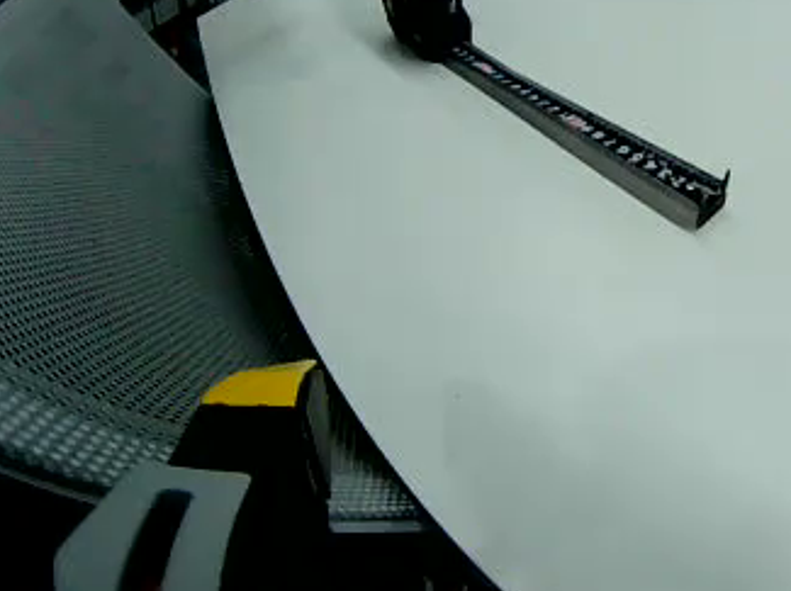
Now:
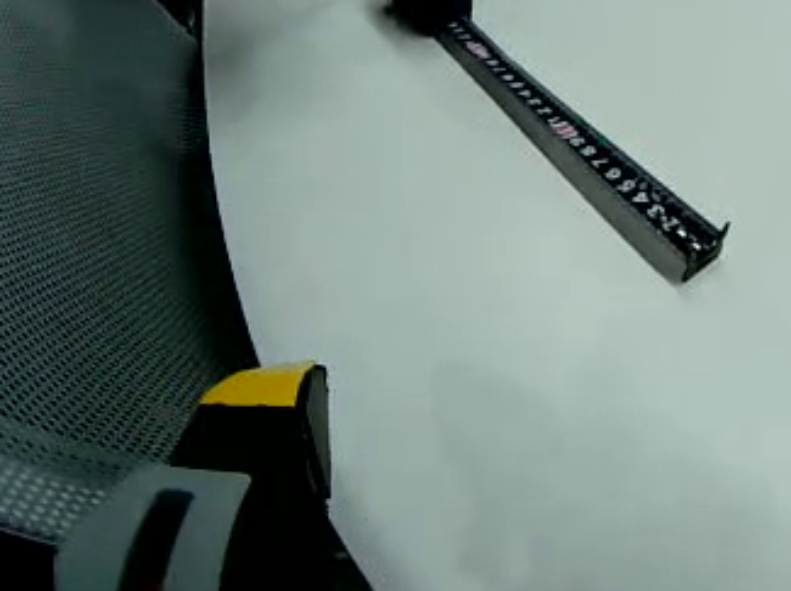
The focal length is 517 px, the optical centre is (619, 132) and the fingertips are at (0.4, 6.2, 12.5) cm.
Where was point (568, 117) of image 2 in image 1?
[575, 111]
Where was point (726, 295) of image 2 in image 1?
[735, 237]
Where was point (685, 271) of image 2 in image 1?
[698, 218]
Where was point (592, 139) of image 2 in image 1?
[599, 126]
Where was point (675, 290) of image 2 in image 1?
[691, 235]
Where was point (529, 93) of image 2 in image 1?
[537, 97]
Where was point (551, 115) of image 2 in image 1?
[560, 111]
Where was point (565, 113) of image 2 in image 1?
[572, 108]
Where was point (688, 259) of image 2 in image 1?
[699, 207]
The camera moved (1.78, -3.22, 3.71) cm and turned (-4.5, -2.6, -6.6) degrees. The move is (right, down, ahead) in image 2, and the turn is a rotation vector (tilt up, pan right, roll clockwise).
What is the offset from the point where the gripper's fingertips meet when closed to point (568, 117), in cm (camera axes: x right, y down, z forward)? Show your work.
Same point in image 1: (575, 111)
Lens distortion: small
With the camera's turn undone = (575, 111) rotated by (4.5, 2.6, 6.6) degrees = (603, 67)
Disparity in y = 67 - 117 = -50 px
Pixels from centre = 67 - 132 = -65 px
Depth = (focal length × move down - pixels from centre × move ahead) / disparity = (517 × (-3.22) - (-65) × 3.71) / (-50) = (-1664.74 - (-241.15)) / (-50) = -1423.59 / (-50) = 28.5 cm
Right of the camera = (x - centre x) × depth / focal length = (568 - 619) × 28.5 / 517 = -2.8 cm
Down from the camera = (y - centre y) × depth / focal length = (117 - 132) × 28.5 / 517 = -0.8 cm
From the fingertips = (right, down, depth) - fingertips = (-2.8, -0.8, 28.5) - (0.4, 6.2, 12.5) = (-3.2, -7.0, 16.0) cm
Between the fingers? no
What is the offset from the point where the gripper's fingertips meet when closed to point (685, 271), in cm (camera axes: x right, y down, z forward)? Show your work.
Same point in image 1: (698, 218)
Lens distortion: small
With the camera's turn undone = (698, 218) rotated by (4.5, 2.6, 6.6) degrees = (713, 187)
Disparity in y = 187 - 271 = -84 px
Pixels from centre = 187 - 132 = 55 px
Depth = (focal length × move down - pixels from centre × move ahead) / disparity = (517 × (-3.22) - 55 × 3.71) / (-84) = (-1664.74 - 204.05) / (-84) = -1868.79 / (-84) = 22.2 cm
Right of the camera ≈ 2.9 cm
Down from the camera ≈ 6.1 cm
From the fingertips = (right, down, depth) - fingertips = (2.9, 6.1, 22.2) - (0.4, 6.2, 12.5) = (2.5, -0.1, 9.7) cm
Between the fingers? no
